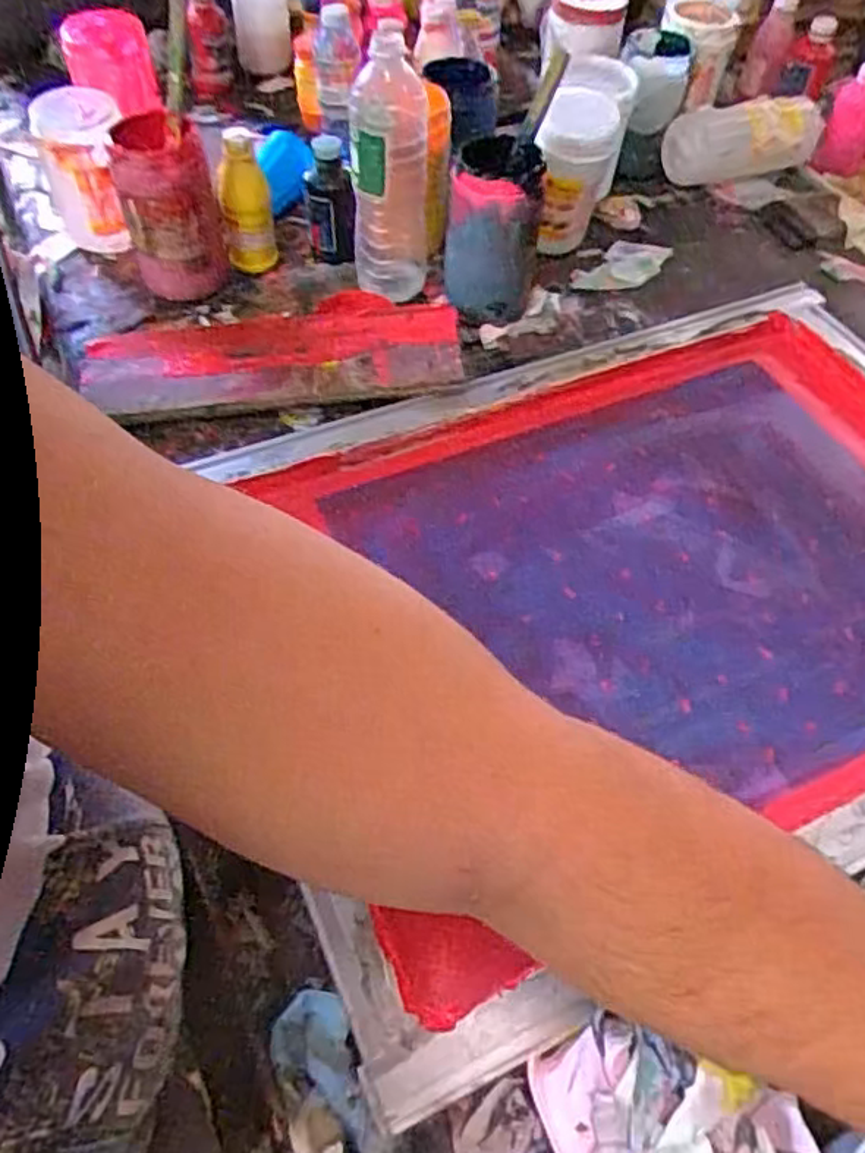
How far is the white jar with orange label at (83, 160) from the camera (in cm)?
92.5
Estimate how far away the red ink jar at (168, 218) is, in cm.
86.9
